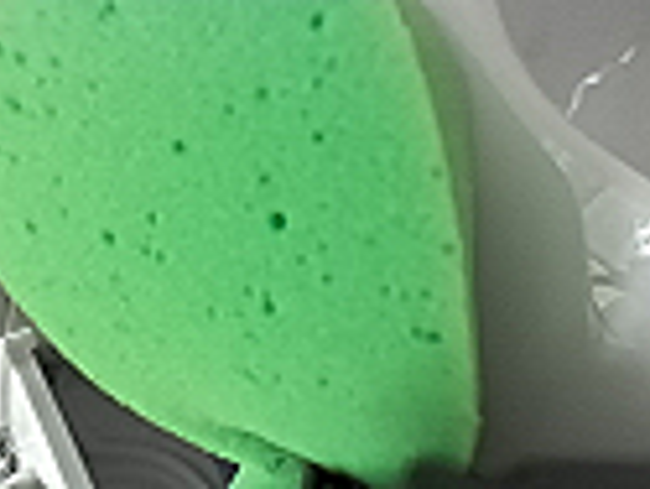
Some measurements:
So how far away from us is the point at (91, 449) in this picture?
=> approx. 26.3 inches
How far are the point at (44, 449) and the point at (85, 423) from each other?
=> approx. 6.3 inches
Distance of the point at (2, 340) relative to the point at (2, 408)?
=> approx. 5.0 inches
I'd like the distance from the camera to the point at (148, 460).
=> approx. 27.7 inches
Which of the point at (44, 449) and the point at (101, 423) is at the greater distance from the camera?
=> the point at (101, 423)
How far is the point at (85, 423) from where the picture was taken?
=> approx. 27.3 inches
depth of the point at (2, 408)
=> approx. 25.7 inches
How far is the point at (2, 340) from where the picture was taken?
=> approx. 24.0 inches
